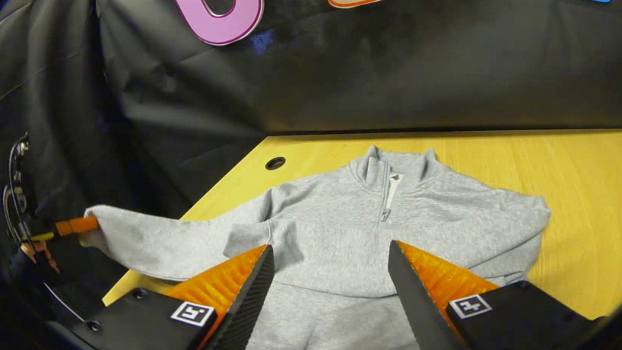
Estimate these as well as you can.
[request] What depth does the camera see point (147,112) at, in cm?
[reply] Depth: 60.7 cm.
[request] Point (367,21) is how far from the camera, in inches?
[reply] The camera is 14.8 in from point (367,21).
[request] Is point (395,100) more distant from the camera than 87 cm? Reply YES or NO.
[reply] NO
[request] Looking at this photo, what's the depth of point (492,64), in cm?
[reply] I'd say 32.3 cm.
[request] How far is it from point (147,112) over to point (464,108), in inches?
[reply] Somewhere around 33.3 in.
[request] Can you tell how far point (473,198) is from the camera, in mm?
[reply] I'd say 303 mm.
